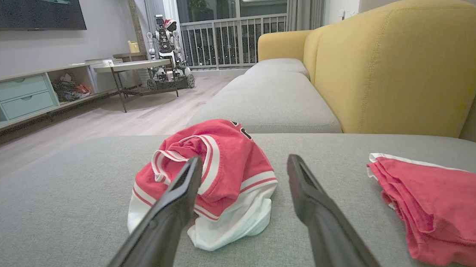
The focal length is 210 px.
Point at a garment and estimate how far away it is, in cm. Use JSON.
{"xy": [211, 178], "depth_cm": 23.8}
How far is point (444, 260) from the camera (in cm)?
19.2
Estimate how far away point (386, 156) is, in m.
0.32
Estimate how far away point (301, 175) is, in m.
0.09
